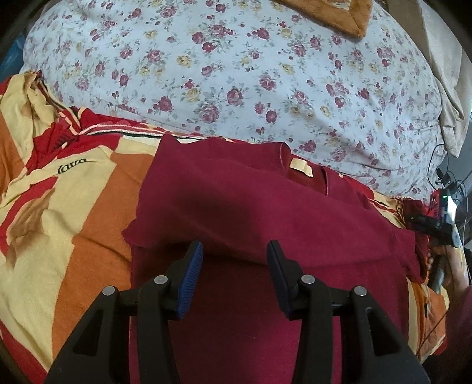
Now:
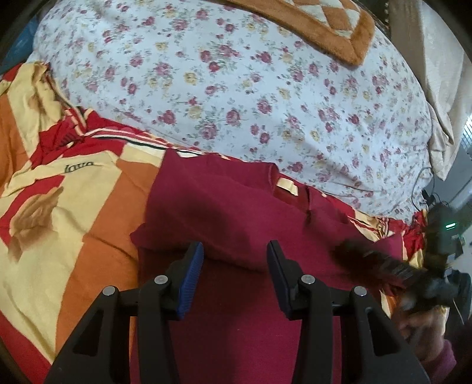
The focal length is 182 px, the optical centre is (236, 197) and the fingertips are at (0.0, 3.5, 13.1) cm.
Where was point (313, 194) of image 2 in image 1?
[329, 175]
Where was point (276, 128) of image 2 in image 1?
[283, 105]
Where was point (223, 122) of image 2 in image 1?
[224, 102]
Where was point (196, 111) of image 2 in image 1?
[193, 94]
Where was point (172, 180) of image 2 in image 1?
[168, 168]
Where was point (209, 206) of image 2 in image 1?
[212, 191]
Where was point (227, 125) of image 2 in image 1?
[229, 105]
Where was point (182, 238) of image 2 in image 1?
[181, 233]
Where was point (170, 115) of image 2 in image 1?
[166, 101]
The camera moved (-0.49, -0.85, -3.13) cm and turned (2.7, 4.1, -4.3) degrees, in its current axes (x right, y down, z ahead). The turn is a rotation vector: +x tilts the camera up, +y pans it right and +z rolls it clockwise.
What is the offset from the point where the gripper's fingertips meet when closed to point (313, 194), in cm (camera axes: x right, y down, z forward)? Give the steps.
Match in image 1: (329, 175)
Lens distortion: too large to triangulate
Depth: about 34.0 cm
Right of the camera: about 15.4 cm
Down from the camera: about -0.6 cm
From the fingertips = (right, down, depth) - fingertips = (15.4, -0.6, 34.0) - (0.0, 3.5, 13.1) = (15.4, -4.1, 20.9) cm
Between the fingers? no
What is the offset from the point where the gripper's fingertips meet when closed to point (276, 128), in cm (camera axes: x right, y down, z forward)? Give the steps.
Match in image 1: (283, 105)
Lens distortion: too large to triangulate
Depth: about 30.9 cm
Right of the camera: about 7.4 cm
Down from the camera: about -12.5 cm
From the fingertips = (right, down, depth) - fingertips = (7.4, -12.5, 30.9) - (0.0, 3.5, 13.1) = (7.4, -16.0, 17.8) cm
Between the fingers? no
